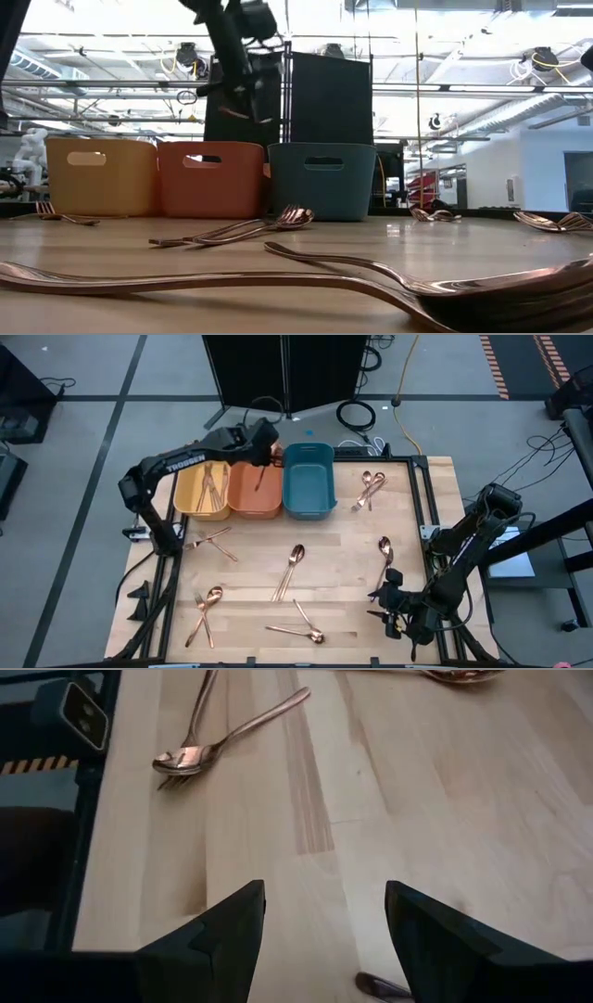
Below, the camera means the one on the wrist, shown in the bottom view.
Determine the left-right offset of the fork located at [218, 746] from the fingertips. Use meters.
0.079 m to the left.

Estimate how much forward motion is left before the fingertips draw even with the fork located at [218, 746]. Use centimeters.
Approx. 17.5 cm.

